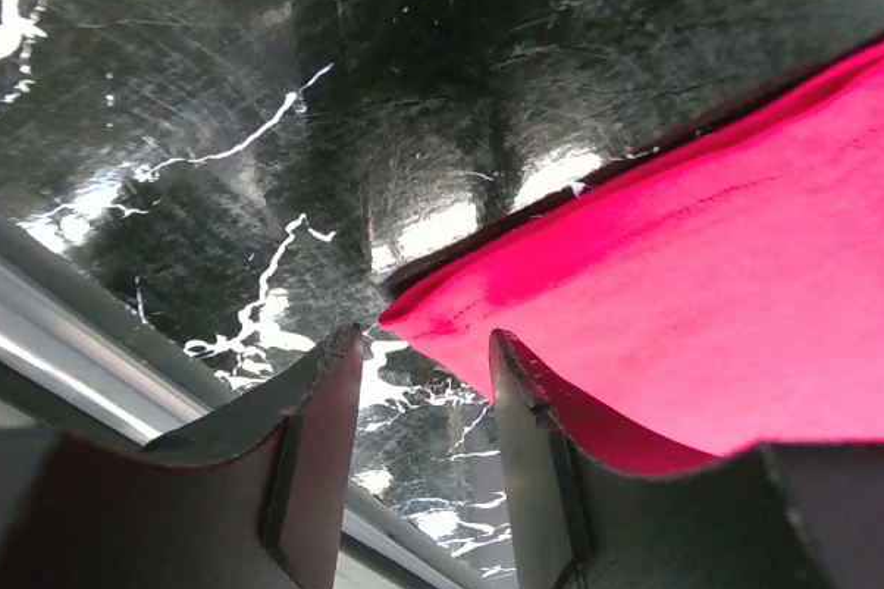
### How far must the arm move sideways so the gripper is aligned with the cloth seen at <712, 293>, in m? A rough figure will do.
Right 0.08m

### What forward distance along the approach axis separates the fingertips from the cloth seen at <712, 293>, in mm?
~17mm

